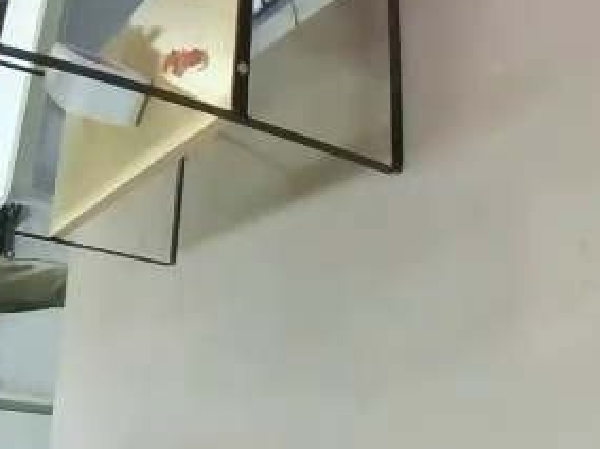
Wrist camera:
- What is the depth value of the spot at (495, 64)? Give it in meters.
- approx. 0.569 m
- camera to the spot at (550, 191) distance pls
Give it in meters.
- approx. 0.500 m
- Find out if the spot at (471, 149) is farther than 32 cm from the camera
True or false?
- true
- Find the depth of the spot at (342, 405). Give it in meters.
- approx. 0.638 m
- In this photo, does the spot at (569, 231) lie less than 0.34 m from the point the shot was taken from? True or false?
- false
